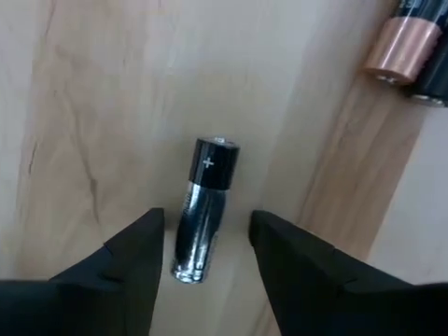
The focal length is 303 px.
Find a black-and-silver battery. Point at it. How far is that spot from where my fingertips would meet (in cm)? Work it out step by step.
Where the fingertips would meet: pixel (213, 224), depth: about 11.0 cm
Black-and-silver battery: pixel (203, 209), depth: about 9.8 cm
Ahead = object depth - fingertip depth = 9.8 - 11.0 = -1.2 cm
Right of the fingertips: about -0.4 cm
Down from the fingertips: about -0.7 cm
Straight-line distance = sqrt(ahead^2 + right^2 + down^2) = sqrt((-1.2)^2 + (-0.4)^2 + (-0.7)^2) = 1.4 cm
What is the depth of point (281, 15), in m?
0.090
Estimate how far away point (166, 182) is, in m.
0.103
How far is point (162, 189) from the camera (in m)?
0.103
